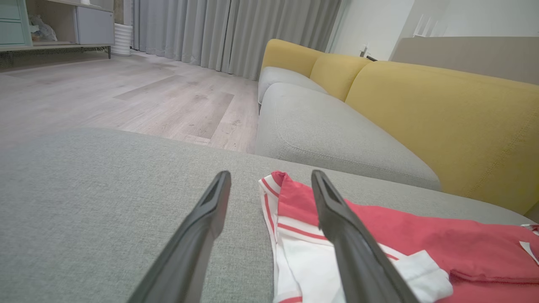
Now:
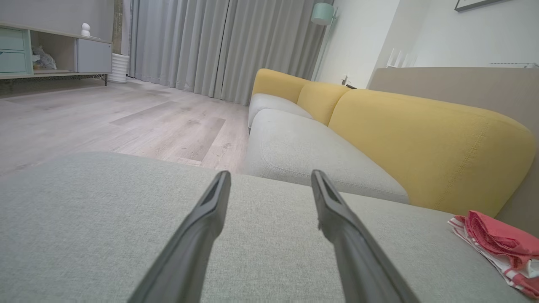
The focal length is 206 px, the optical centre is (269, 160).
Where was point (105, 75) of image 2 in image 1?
[108, 47]
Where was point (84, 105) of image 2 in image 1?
[87, 79]
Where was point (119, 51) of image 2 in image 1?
[122, 21]
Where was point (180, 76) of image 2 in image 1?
[186, 49]
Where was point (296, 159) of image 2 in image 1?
[317, 138]
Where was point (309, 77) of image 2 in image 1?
[323, 48]
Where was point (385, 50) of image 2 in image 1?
[412, 16]
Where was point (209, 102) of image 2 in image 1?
[217, 76]
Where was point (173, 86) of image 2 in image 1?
[179, 59]
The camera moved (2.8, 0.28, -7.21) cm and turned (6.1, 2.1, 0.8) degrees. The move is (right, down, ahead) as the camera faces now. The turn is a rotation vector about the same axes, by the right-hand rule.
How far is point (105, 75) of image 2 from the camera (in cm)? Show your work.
In image 1: (108, 47)
Lens distortion: too large to triangulate
Depth ≈ 233.4 cm
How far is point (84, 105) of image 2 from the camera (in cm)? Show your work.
In image 1: (87, 79)
Lens distortion: too large to triangulate
Depth ≈ 157.9 cm
